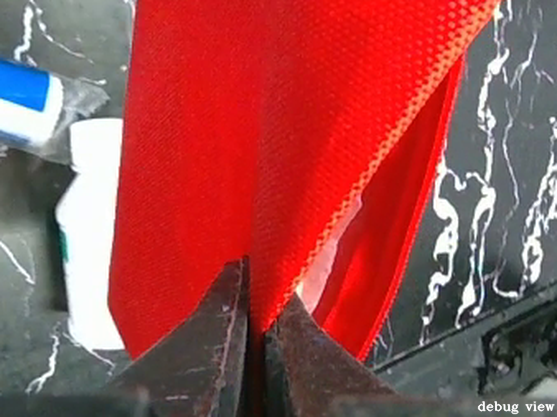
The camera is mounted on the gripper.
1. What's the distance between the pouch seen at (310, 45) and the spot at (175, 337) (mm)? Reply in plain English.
Estimated: 49 mm.
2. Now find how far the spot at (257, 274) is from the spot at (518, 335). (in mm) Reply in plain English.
Estimated: 493 mm.
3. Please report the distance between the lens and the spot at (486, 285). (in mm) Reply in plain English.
I'd say 511 mm.
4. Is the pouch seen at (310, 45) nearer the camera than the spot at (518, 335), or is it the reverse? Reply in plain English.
The pouch seen at (310, 45) is closest.
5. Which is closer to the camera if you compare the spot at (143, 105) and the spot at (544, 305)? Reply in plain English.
It looks like the spot at (143, 105) is nearer.
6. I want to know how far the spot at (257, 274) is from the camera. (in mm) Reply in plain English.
Depth: 108 mm.
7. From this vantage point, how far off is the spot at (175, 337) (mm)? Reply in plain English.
I'd say 99 mm.
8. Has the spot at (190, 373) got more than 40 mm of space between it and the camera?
Yes.
